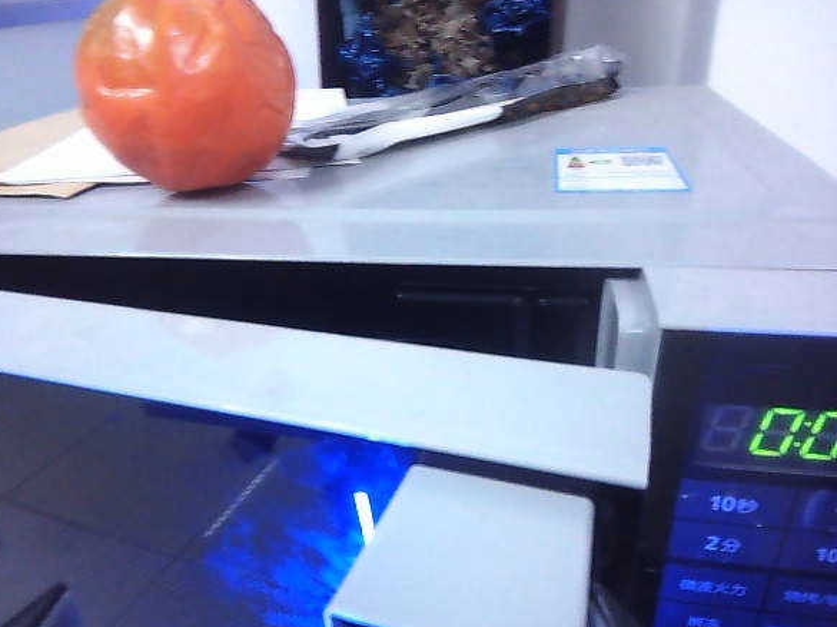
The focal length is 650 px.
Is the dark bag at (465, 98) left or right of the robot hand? right
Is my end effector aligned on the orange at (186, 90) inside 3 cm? no
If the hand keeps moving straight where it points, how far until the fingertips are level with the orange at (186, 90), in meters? 0.165 m
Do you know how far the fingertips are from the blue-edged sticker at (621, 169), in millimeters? 228 mm
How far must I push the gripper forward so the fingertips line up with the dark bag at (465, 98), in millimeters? 307 mm
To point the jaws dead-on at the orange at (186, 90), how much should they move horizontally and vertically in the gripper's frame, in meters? left by 0.061 m, then up by 0.038 m
